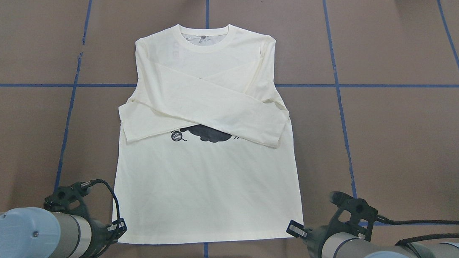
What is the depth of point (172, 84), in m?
0.89
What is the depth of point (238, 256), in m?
0.73
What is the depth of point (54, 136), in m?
0.83
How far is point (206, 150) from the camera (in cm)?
82.5
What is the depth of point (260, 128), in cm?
84.7
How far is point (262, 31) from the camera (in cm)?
97.5
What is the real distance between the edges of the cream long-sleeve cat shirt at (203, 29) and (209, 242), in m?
0.64
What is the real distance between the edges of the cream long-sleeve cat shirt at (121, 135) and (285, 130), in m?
0.46
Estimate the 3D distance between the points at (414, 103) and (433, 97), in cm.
6.8
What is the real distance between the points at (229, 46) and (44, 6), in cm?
64.4
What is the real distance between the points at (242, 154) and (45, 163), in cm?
54.4
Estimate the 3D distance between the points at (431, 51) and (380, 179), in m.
0.48
